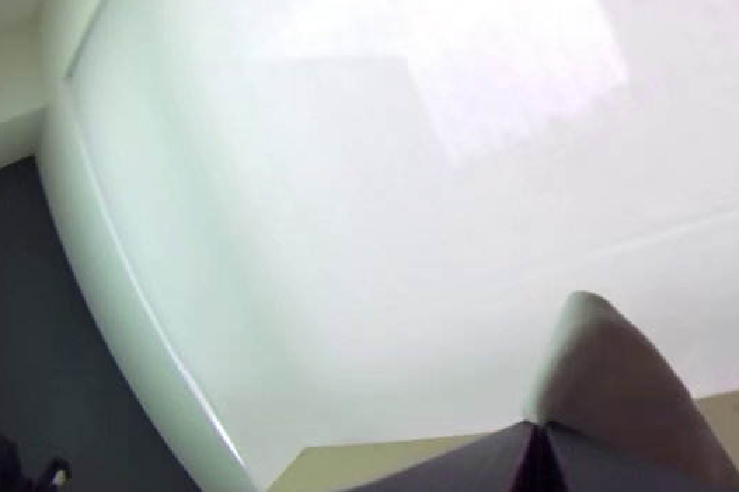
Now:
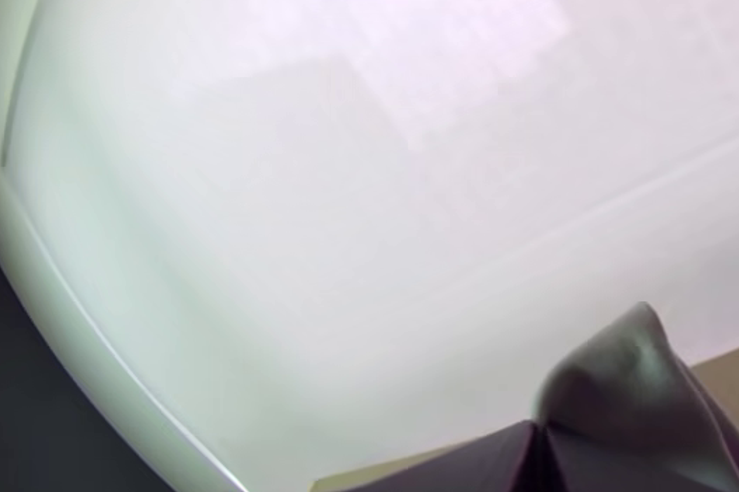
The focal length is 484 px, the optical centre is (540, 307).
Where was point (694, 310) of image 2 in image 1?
[697, 351]
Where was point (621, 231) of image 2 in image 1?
[643, 267]
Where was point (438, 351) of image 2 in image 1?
[454, 347]
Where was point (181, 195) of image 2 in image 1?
[244, 154]
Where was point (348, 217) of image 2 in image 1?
[398, 208]
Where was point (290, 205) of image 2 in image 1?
[347, 185]
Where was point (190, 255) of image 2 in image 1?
[238, 212]
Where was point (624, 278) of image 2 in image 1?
[638, 310]
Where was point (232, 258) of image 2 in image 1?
[279, 223]
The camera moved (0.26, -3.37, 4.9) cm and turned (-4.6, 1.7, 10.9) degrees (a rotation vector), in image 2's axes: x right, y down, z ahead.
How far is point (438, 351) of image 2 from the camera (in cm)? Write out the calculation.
In image 1: (454, 347)
Lens distortion: small
Without the rotation = (454, 347) rotated by (4.6, -1.7, -10.9) degrees = (445, 325)
Disparity in y = 325 - 351 = -26 px
Pixels from centre = 325 - 307 = 18 px
Depth = (focal length · move down - pixels from centre · move ahead) / disparity = (484 · (-3.37) - 18 · 4.9) / (-26) = (-1631.08 - 88.2) / (-26) = -1719.28 / (-26) = 66.1 cm
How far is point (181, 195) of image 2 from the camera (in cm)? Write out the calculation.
In image 1: (244, 154)
Lens distortion: too large to triangulate
Estimated depth ≈ 59.9 cm
